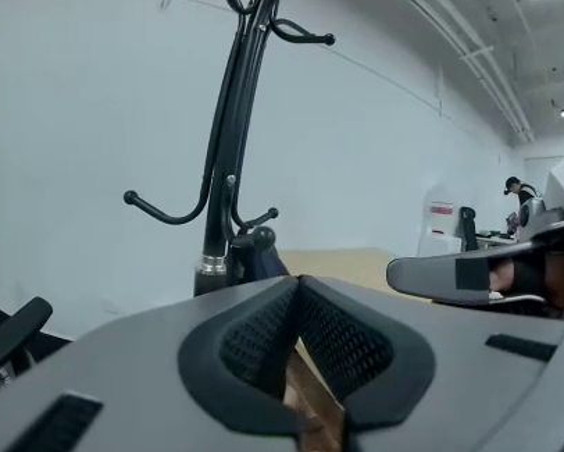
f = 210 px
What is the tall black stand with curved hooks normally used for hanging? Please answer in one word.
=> Coats
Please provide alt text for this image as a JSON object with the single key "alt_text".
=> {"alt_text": "A gripper with dark textured fingers in front of a black coat stand and a pale wall."}
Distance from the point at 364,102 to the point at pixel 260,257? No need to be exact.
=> 1.6 metres
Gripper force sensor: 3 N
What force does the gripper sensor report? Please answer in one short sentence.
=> The gripper force sensor reports 3 N.
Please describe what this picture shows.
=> The picture shows a wide-angle view from a gripper with dark, textured fingers, facing a black stand with curved hooks against a plain pale wall, with a person in a dark cap in the background at the right.
